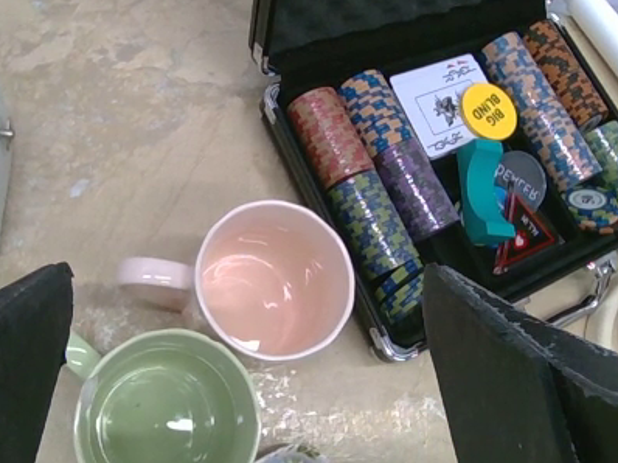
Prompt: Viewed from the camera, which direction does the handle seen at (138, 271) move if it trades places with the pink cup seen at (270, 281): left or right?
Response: right

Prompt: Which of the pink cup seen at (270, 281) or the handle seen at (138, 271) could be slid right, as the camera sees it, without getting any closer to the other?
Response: the pink cup

